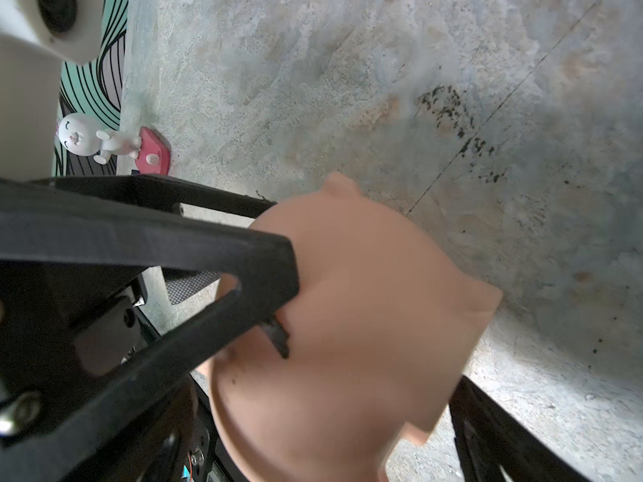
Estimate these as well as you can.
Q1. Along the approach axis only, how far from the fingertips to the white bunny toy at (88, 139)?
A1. The white bunny toy at (88, 139) is 255 millimeters ahead.

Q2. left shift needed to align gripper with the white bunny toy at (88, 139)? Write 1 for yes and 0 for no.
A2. 1

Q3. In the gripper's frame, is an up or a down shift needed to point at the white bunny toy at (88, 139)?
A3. In gripper coordinates, the vertical direction toward the white bunny toy at (88, 139) is up.

